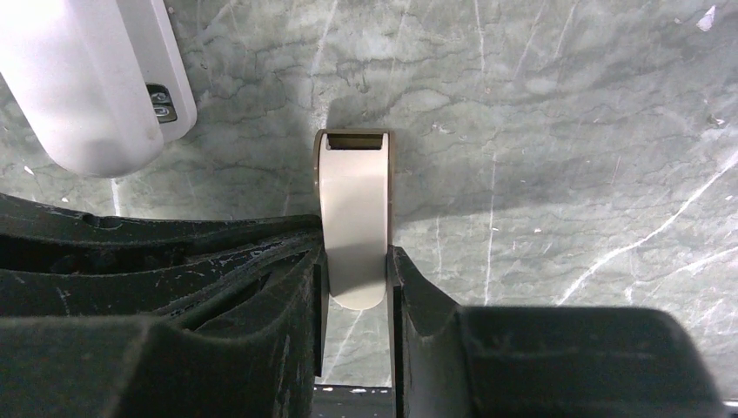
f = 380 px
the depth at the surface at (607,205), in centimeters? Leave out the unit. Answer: 15.4
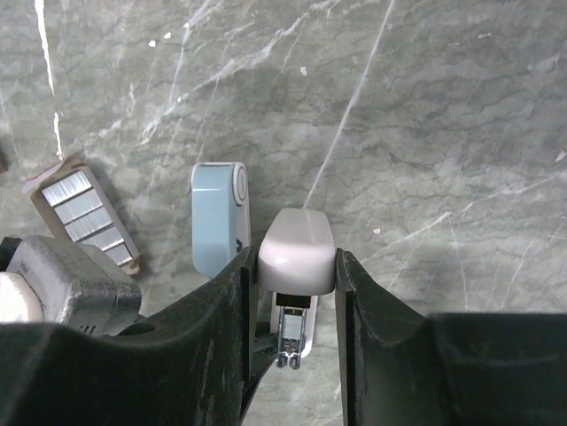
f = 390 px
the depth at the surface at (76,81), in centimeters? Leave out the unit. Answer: 25.2
